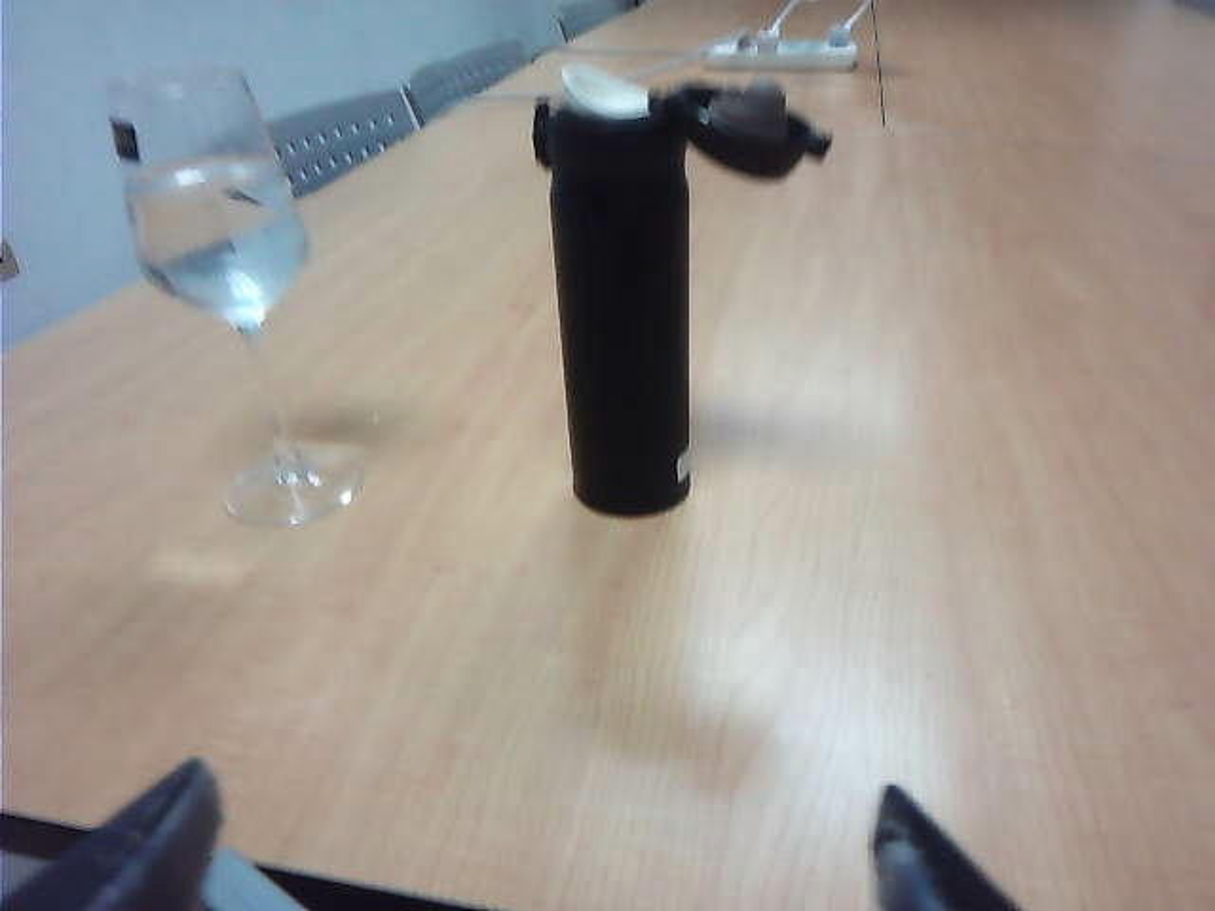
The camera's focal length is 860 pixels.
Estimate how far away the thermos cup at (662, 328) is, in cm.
41.6
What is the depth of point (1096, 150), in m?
1.04
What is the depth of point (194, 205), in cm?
37.6
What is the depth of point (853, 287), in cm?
72.0
